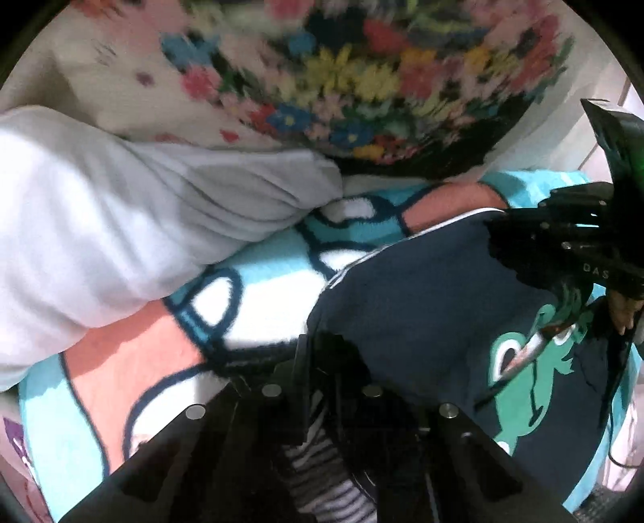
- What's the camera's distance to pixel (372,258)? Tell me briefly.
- Measured from the camera, pixel (372,258) is 0.147 meters away.
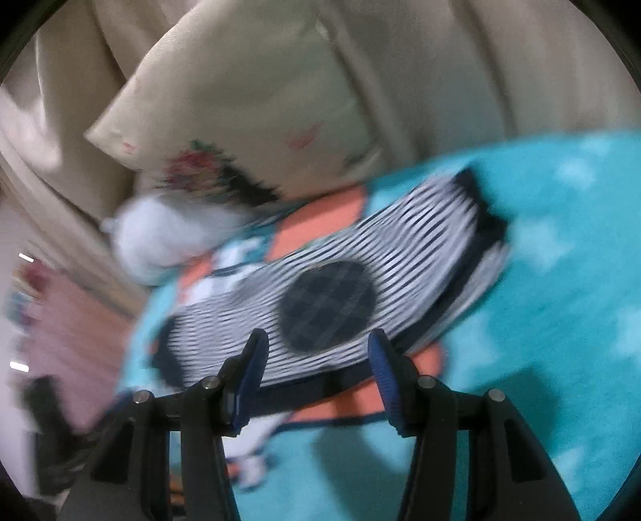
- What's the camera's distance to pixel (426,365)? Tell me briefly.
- Measured from the camera, pixel (426,365) is 0.143 meters away.
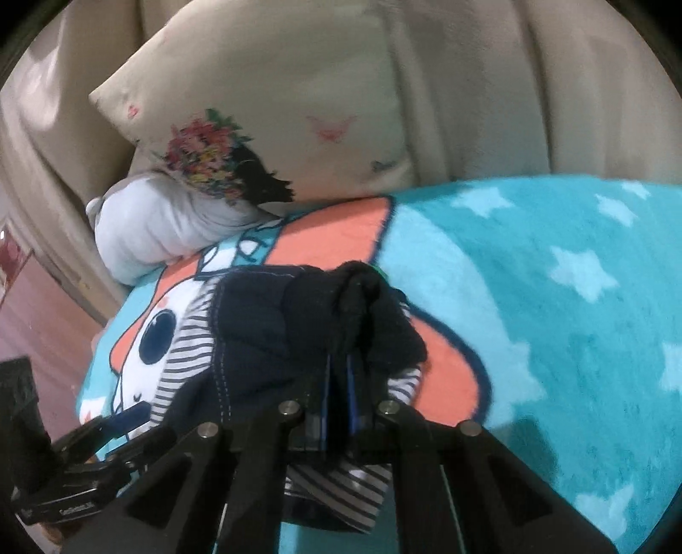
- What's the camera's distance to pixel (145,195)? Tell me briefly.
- Measured from the camera, pixel (145,195) is 0.305 meters away.
